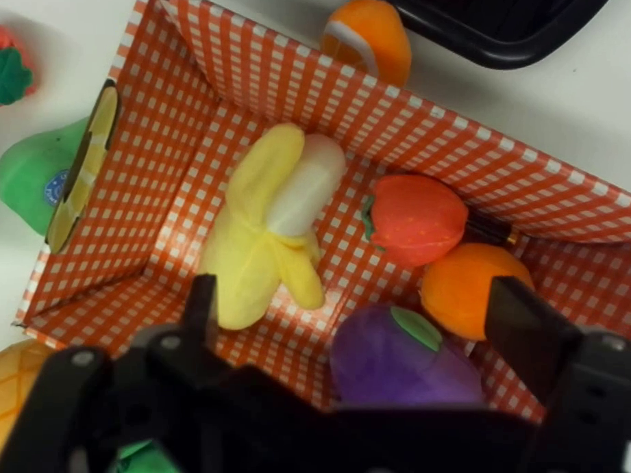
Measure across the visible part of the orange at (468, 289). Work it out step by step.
Actual size ≈ 5.2 cm
Edge pixels: (438, 322), (505, 250)
Size in the image = √((505 − 438)² + (322 − 250)²) = 98 px
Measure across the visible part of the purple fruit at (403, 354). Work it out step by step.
Actual size ≈ 7.0 cm
Edge pixels: (330, 355), (462, 354)
Size in the image = √((462 − 330)² + (355 − 354)²) = 132 px
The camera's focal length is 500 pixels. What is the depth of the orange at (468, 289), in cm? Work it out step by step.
Depth = focal length × actual size / size in the image = 500 × 5.2 / 98 = 26.5 cm
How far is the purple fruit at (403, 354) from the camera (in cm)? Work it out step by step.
Depth = focal length × actual size / size in the image = 500 × 7.0 / 132 = 26.5 cm
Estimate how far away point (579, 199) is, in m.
0.224
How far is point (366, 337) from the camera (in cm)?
27.0
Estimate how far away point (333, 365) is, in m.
0.288
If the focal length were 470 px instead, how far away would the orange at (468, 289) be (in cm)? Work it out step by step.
Depth = focal length × actual size / size in the image = 470 × 5.2 / 98 = 24.9 cm
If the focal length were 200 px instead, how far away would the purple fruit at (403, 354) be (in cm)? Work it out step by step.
Depth = focal length × actual size / size in the image = 200 × 7.0 / 132 = 10.6 cm
